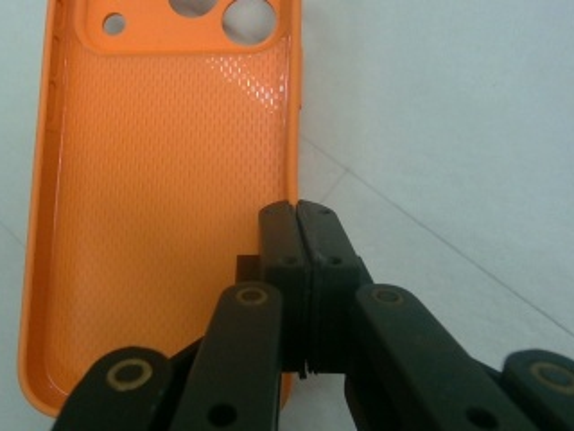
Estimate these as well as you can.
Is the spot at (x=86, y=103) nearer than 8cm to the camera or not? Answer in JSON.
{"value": false}

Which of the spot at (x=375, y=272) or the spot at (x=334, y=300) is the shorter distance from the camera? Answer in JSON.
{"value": "spot at (x=334, y=300)"}

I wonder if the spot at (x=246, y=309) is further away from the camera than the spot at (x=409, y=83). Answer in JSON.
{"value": false}

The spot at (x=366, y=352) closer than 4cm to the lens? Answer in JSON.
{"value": false}

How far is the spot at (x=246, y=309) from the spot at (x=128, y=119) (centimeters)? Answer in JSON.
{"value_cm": 7.9}

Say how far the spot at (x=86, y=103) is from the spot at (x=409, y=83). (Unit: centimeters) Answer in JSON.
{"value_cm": 10.6}

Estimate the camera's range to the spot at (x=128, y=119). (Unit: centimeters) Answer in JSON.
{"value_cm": 11.6}

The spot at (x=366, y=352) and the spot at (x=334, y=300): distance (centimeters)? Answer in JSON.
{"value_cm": 1.3}

